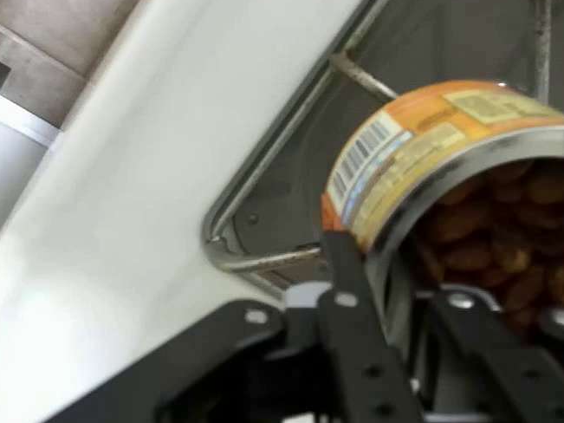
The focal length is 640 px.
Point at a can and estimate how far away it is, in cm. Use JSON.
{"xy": [461, 126], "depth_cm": 15.7}
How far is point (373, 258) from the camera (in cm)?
15.5
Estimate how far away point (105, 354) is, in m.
0.31
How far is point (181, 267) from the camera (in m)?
0.31
